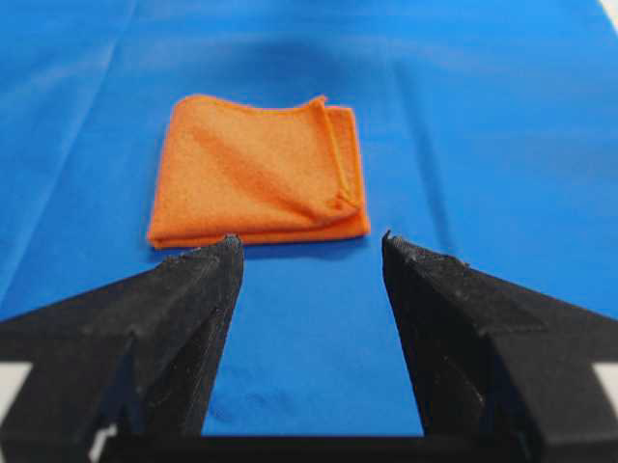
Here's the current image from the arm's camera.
Of pixel [361, 222] and pixel [131, 79], the one in front from the camera's view is pixel [361, 222].
The extra depth of pixel [574, 87] over pixel [22, 208] is 11.4 cm.
Behind pixel [252, 119], at a greater camera distance, sits pixel [440, 28], by 15.4 cm.
